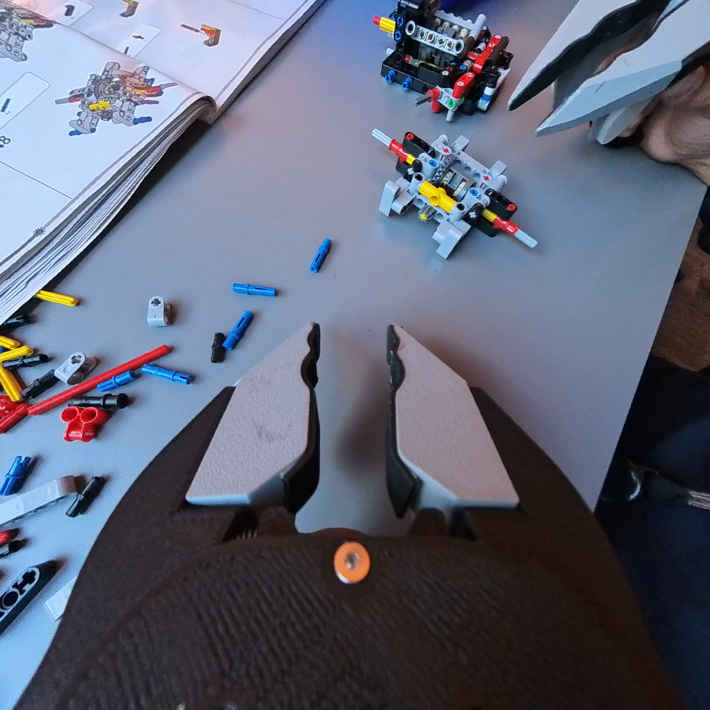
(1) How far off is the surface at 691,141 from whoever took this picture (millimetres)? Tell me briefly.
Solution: About 222 mm from the camera.
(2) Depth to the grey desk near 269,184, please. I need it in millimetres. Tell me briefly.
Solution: About 204 mm.
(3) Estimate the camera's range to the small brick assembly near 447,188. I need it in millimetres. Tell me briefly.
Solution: Looks like 194 mm.
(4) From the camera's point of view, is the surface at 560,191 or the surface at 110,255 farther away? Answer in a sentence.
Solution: The surface at 560,191 lies farther out.
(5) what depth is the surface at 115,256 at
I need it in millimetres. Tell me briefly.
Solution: Estimated at 174 mm.
